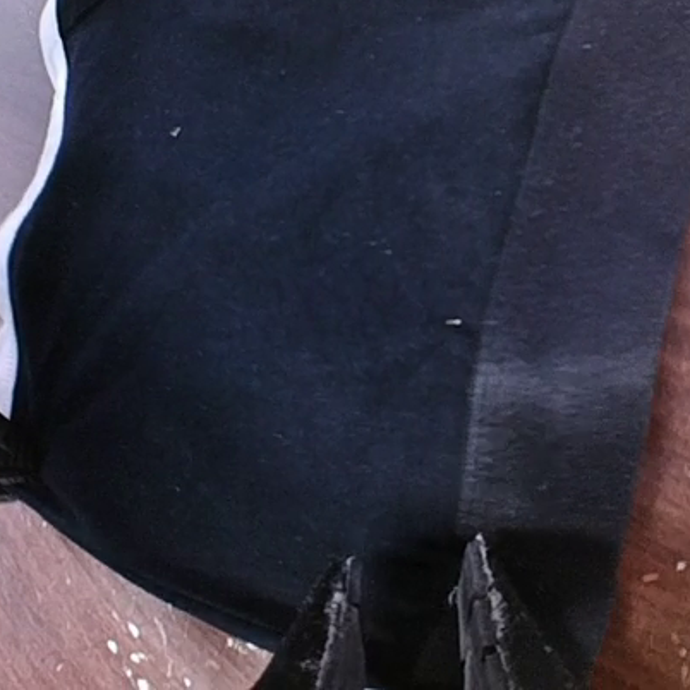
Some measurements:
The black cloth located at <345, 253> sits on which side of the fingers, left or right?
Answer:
Left.
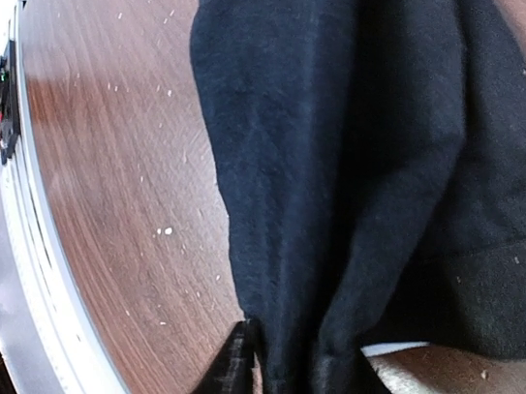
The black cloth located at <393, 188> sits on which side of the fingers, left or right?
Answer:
Right.
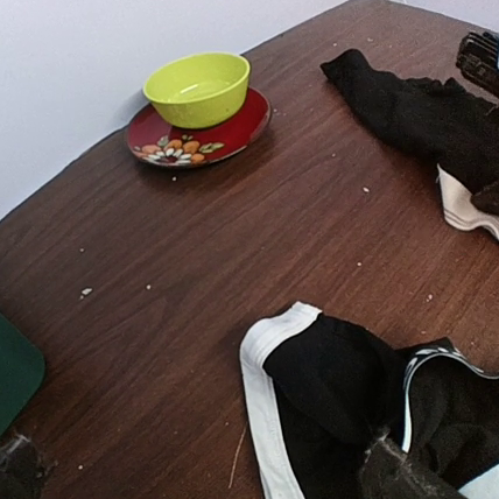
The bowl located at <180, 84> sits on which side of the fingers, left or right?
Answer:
Left.
